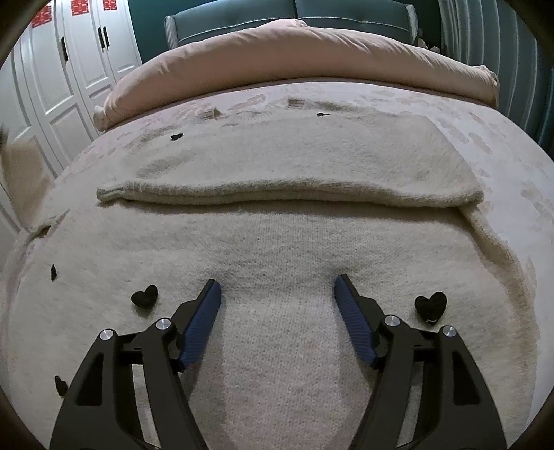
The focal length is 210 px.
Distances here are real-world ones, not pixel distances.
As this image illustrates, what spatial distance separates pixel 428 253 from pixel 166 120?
529 mm

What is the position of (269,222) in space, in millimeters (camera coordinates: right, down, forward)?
(-5, -2, 141)

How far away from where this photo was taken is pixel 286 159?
7.31 inches

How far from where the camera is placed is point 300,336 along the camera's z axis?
90 mm

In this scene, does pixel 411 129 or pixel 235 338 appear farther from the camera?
pixel 411 129

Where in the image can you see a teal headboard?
(291, 14)

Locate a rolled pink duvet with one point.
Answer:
[297, 59]

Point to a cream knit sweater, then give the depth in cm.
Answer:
(284, 242), 12.9 cm

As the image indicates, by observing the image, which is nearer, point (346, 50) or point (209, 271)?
point (209, 271)

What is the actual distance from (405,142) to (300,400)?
9.58 inches

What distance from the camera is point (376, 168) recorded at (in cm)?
16.8

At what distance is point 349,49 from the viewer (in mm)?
425

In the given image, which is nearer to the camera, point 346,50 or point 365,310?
point 365,310

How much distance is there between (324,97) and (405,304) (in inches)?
15.38

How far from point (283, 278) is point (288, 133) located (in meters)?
0.166

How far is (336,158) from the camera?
181 millimetres

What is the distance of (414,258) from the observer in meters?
0.113

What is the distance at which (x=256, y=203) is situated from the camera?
0.155m

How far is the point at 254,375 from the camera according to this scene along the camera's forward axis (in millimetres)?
79

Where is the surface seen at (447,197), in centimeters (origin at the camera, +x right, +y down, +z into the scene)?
(13.5, -2.2, 12.7)
